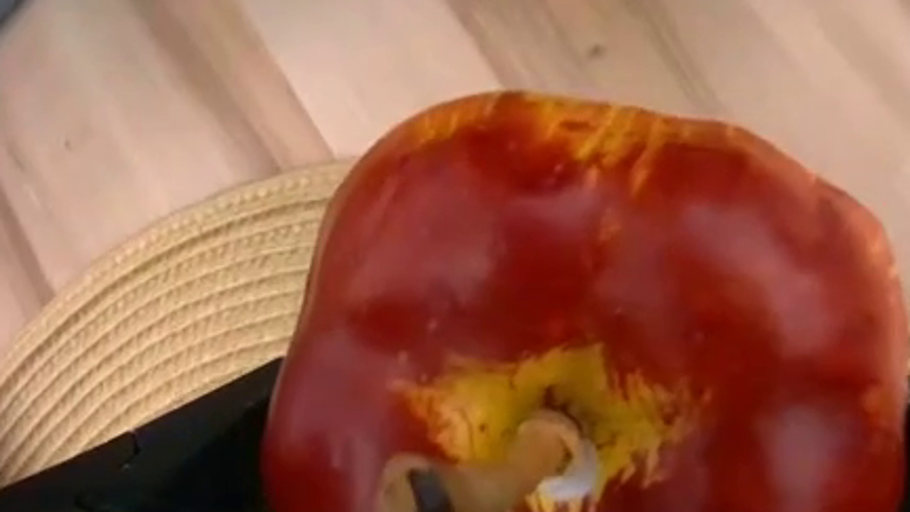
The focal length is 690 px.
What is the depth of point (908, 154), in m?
0.120
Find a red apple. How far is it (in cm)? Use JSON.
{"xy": [618, 333], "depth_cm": 6.3}
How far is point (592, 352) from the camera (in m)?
0.063
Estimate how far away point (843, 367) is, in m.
0.062
